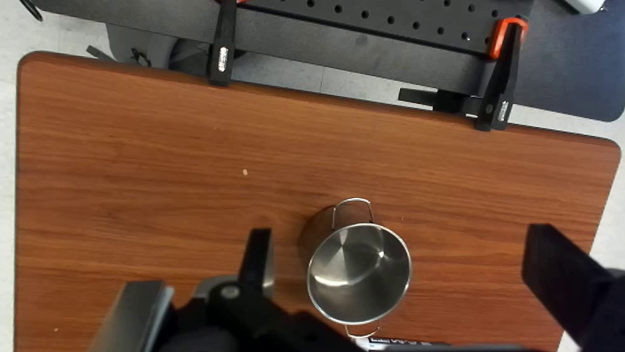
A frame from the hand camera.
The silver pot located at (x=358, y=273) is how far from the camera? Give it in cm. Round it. Around 48 centimetres
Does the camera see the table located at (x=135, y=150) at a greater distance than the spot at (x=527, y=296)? No
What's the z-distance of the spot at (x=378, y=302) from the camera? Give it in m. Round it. Around 0.45 metres
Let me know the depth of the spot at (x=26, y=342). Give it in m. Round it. Around 0.45 metres
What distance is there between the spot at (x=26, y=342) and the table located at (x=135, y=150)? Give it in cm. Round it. Around 22 centimetres
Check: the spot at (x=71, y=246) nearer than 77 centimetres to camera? Yes
